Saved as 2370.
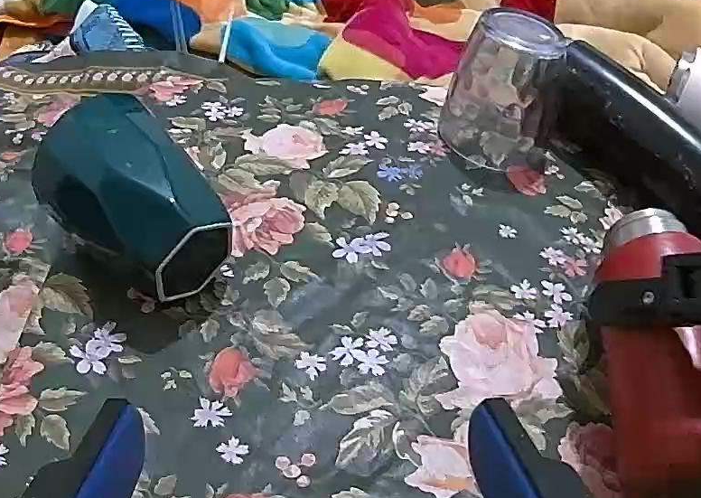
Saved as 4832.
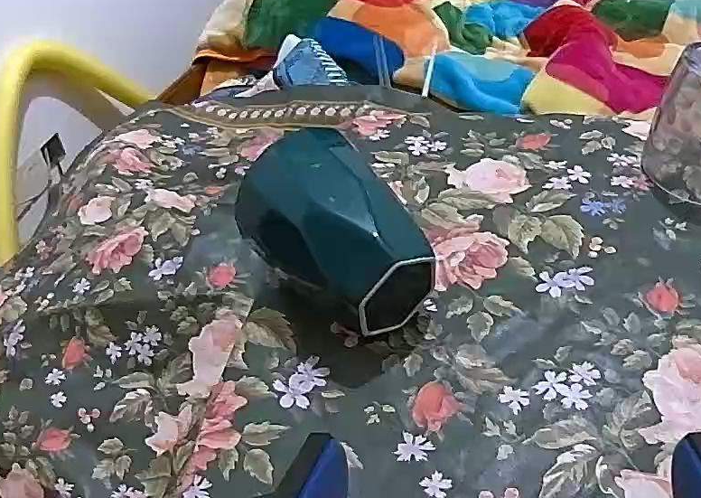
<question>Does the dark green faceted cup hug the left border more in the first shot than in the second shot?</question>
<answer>Yes.</answer>
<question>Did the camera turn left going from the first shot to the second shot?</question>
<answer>Yes.</answer>
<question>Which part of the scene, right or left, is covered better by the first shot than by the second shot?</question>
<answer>Right.</answer>
